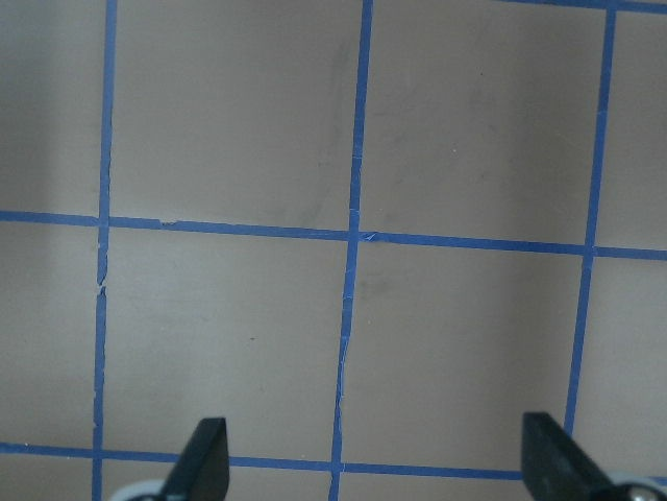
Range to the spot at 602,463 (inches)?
The depth is 19.4 in.

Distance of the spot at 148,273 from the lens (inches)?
18.6 in from the camera.

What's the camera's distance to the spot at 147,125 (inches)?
That's 18.2 in.

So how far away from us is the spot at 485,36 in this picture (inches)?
18.1 in, roughly.

